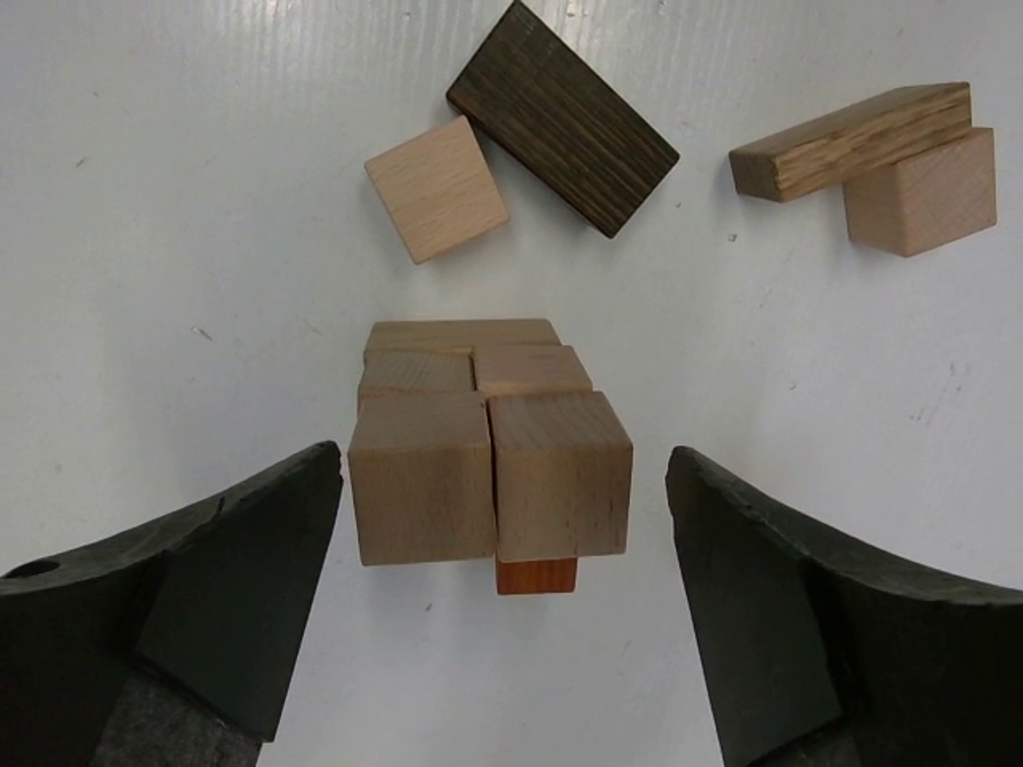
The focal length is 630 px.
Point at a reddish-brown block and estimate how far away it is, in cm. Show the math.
Pixel: (536, 576)
Edge pixels: (497, 577), (576, 576)
Size in pixels = sqrt((576 - 497)^2 + (577 - 576)^2) = 79 px
Actual size ≈ 3.0 cm
Depth = focal length * actual size / size in pixels = 630 * 3.0 / 79 = 23.9 cm
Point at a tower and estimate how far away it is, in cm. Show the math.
Pixel: (480, 448)
Edge pixels: (349, 457), (632, 457)
Size in pixels = 632 - 349 = 283 px
Actual size ≈ 6.0 cm
Depth = focal length * actual size / size in pixels = 630 * 6.0 / 283 = 13.4 cm
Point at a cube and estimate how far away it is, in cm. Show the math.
Pixel: (435, 187)
Edge pixels: (413, 138), (465, 242)
Size in pixels = sqrt((465 - 413)^2 + (242 - 138)^2) = 116 px
Actual size ≈ 3.0 cm
Depth = focal length * actual size / size in pixels = 630 * 3.0 / 116 = 16.3 cm
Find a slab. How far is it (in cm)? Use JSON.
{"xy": [563, 115], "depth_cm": 16.5}
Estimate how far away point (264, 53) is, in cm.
17.7
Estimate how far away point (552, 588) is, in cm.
23.8
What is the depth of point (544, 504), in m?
0.138
